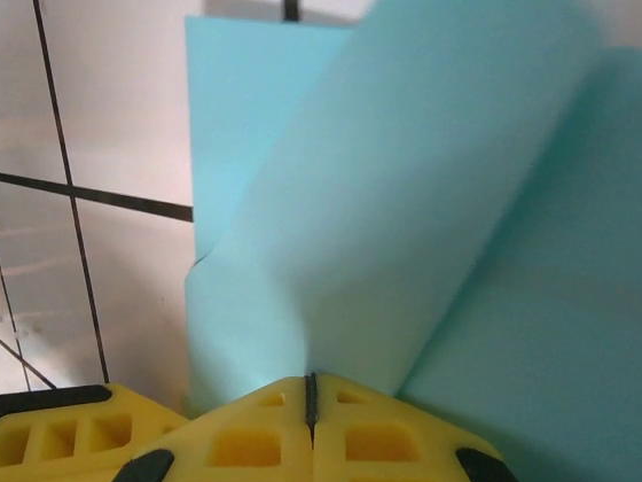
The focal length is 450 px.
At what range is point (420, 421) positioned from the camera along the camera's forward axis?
0.07 metres

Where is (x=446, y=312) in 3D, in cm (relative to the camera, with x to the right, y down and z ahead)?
(2.0, 1.1, 7.2)

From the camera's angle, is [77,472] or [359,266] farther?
[77,472]

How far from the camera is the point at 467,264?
68 mm

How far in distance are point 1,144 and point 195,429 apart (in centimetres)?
16.6

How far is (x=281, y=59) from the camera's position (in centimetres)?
7.9

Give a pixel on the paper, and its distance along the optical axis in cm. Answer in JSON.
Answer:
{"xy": [419, 184], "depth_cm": 6.9}

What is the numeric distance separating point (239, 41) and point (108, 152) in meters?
0.06

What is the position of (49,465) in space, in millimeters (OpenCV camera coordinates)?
(-63, 52, 103)

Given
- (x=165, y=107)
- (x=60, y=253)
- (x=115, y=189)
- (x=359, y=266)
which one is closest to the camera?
(x=359, y=266)

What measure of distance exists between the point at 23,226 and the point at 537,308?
19.5cm

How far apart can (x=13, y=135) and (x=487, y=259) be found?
0.18 m

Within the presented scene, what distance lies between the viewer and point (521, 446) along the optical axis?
2.76 inches

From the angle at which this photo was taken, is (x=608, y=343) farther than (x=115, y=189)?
No

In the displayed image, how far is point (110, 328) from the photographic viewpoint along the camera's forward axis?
0.15 m

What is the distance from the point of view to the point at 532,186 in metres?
0.06

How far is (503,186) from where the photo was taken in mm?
62

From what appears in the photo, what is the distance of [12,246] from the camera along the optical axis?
197mm
